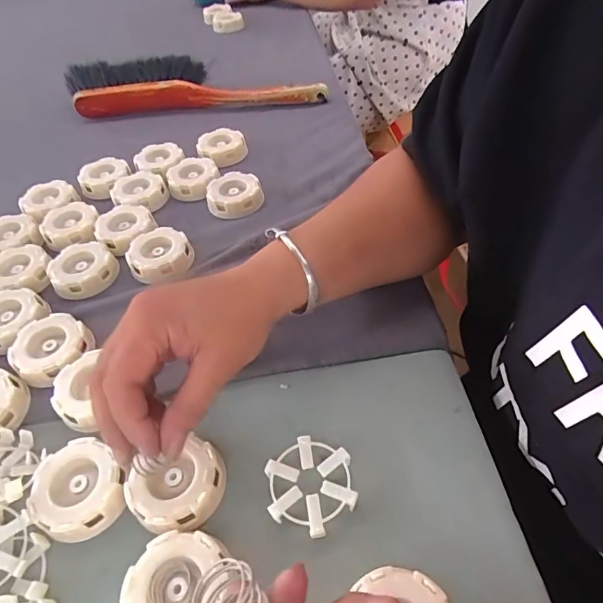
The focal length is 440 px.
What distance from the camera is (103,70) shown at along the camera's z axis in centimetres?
63.2

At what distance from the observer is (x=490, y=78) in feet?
0.834

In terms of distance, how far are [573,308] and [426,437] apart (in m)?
0.130

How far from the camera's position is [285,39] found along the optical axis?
3.094 feet

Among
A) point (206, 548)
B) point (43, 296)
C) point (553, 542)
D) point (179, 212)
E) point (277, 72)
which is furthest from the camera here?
point (277, 72)

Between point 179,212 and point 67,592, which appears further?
point 179,212

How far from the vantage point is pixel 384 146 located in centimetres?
118.3

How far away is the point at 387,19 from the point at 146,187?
72.4 cm

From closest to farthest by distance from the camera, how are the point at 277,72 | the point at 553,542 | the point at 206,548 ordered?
1. the point at 206,548
2. the point at 553,542
3. the point at 277,72

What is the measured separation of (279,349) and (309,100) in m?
0.432

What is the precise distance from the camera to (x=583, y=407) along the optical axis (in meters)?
0.249

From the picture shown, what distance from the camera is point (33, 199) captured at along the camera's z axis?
49.2 cm

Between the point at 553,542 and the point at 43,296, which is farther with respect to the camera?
the point at 43,296

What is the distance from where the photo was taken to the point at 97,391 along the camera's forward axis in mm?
259

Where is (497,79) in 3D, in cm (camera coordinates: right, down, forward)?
(11.1, -12.6, 25.0)

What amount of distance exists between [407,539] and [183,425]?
15.5 cm

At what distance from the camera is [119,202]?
1.596 feet

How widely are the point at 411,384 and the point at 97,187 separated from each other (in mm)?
411

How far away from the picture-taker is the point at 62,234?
45.0 centimetres

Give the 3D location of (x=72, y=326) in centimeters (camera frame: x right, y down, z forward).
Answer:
(-19.3, 2.1, 37.3)

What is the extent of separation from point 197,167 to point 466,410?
39.6 cm

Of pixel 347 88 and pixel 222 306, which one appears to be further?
pixel 347 88

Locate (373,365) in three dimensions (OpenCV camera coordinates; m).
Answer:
(0.058, 0.051, 0.355)
